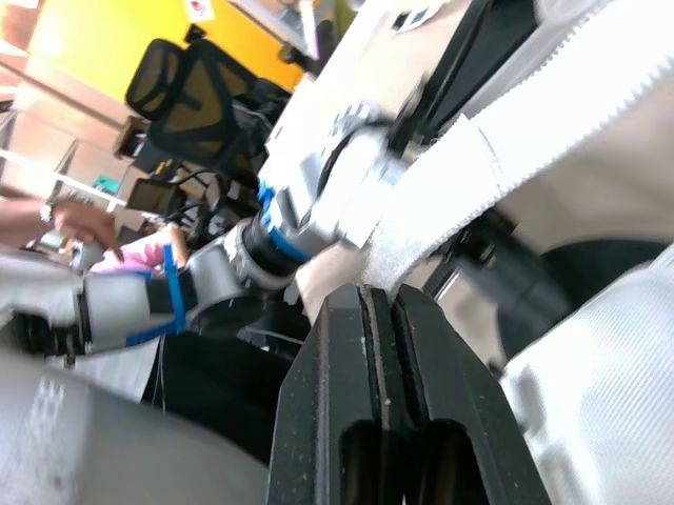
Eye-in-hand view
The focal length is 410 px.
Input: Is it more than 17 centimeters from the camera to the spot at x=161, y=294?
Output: Yep
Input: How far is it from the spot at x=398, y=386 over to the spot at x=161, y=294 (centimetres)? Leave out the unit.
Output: 30.6
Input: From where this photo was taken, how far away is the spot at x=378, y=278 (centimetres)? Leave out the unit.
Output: 8.1
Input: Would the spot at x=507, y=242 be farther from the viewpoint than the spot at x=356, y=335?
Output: Yep
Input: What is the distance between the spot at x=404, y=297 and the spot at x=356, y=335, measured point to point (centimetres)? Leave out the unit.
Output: 1.4
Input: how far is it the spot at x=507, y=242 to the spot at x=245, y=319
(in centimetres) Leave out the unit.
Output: 23.2
